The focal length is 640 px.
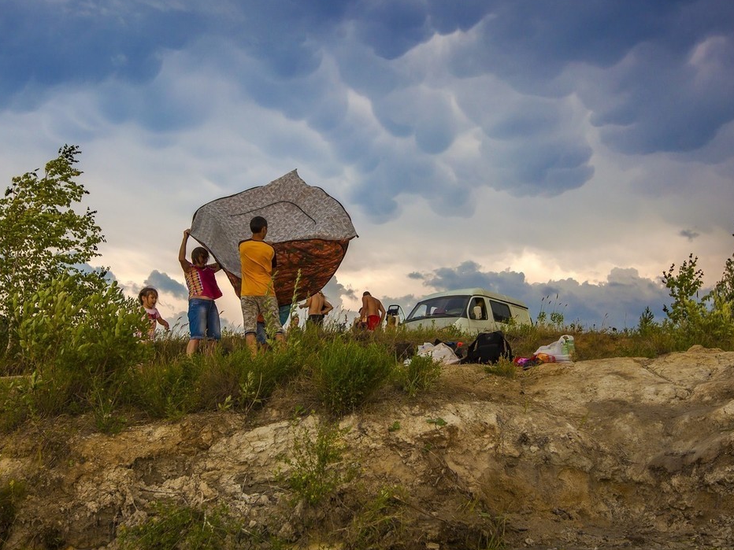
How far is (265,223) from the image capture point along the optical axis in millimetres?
8753

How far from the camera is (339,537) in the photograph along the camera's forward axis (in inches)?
208

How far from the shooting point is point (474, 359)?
911cm

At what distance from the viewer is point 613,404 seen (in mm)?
7066

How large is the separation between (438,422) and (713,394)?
304cm

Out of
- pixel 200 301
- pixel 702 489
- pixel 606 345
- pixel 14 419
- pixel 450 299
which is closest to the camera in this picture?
pixel 702 489

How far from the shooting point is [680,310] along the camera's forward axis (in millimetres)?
11222

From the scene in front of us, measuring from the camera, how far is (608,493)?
597cm

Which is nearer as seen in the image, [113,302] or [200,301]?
[113,302]

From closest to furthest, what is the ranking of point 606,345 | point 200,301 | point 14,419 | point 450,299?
point 14,419, point 200,301, point 606,345, point 450,299

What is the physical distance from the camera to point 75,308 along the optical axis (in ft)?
23.0

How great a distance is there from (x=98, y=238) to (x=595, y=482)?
892 centimetres

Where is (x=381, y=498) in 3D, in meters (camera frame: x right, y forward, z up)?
(0.12, 5.18, -1.81)

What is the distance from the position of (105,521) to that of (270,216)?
5425mm

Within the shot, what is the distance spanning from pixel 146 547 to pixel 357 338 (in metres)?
6.93

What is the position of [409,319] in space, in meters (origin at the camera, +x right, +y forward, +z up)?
(1.24, 18.89, -1.30)

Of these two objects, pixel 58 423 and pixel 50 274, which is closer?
pixel 58 423

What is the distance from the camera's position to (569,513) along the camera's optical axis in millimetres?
5773

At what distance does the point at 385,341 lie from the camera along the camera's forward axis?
35.4 feet

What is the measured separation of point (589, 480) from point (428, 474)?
5.09 ft

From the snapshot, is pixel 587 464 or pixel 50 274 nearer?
pixel 587 464

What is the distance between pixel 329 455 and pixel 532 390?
287 centimetres

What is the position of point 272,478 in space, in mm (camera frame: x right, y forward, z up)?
(-875, 5901, -1873)
